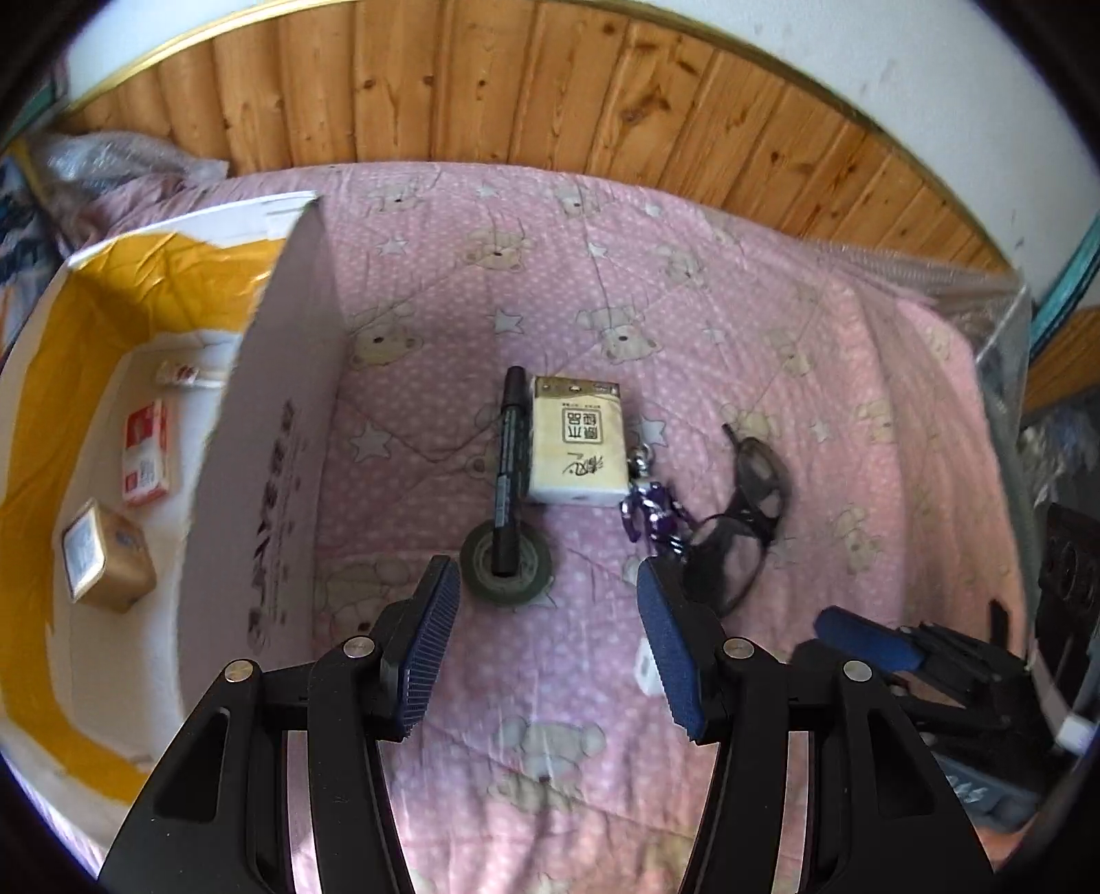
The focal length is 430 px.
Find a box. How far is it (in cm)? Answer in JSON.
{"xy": [578, 445], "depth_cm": 23.7}
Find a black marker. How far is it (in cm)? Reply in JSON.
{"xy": [513, 408], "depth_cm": 25.2}
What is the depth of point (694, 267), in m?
0.375
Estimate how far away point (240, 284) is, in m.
0.202
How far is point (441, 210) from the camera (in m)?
0.347
